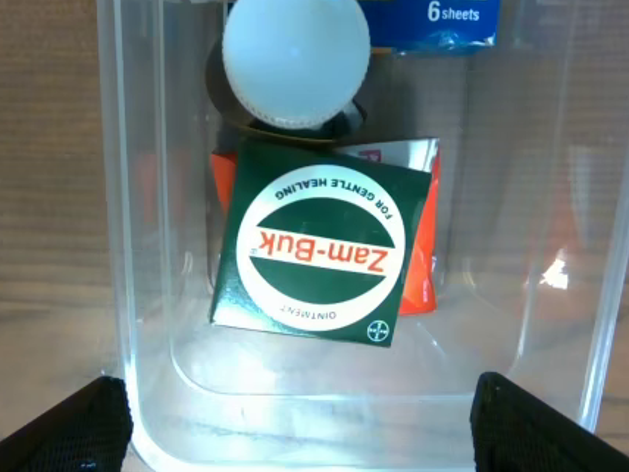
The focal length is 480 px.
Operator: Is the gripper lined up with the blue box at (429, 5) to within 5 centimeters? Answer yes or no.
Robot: no
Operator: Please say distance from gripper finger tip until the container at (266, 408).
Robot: 15.2 centimeters
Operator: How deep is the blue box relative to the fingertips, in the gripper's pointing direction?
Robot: 11.8 centimeters
